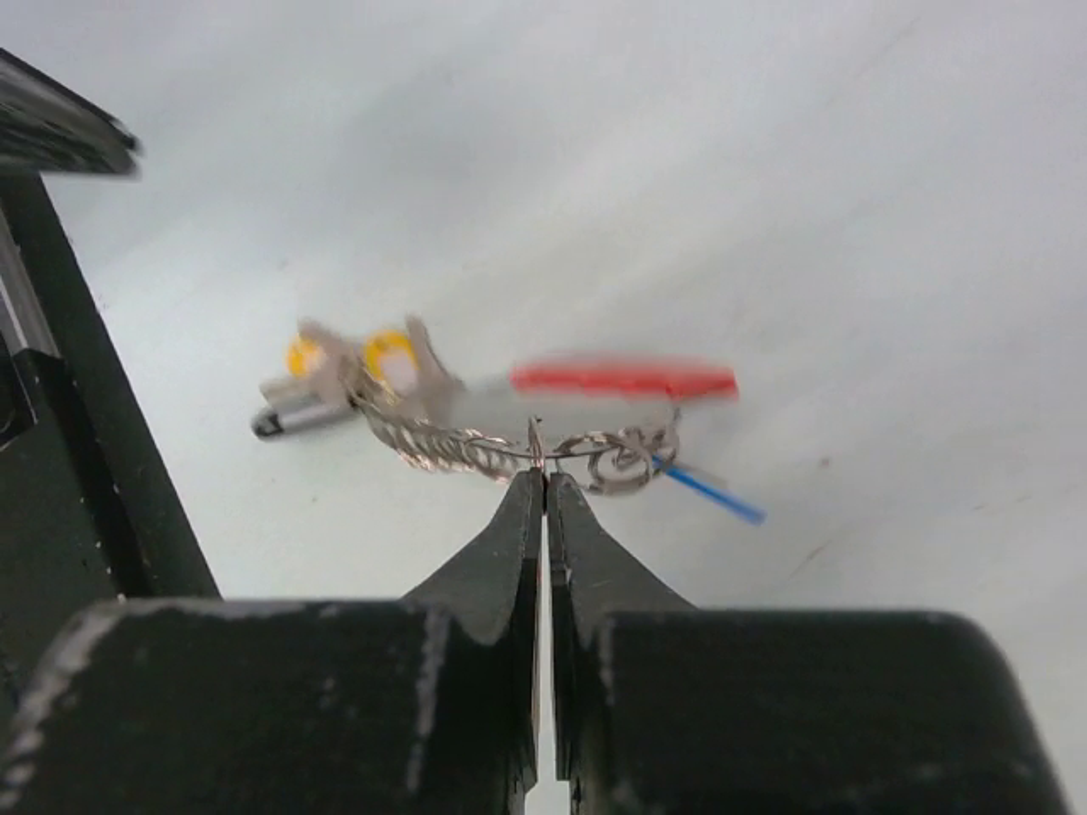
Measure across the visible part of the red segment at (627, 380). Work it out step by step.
Real span: about 9.8 cm
Opposite edges: (510, 380), (736, 380)
Span in pixels = 736 - 510 = 226 px
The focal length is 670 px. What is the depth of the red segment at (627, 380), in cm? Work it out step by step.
Depth = focal length * real span / span in pixels = 670 * 9.8 / 226 = 29.1 cm
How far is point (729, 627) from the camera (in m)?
0.03
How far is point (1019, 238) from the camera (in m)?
0.28
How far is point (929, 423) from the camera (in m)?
0.27
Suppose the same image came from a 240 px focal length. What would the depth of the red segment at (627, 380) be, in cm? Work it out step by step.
Depth = focal length * real span / span in pixels = 240 * 9.8 / 226 = 10.4 cm
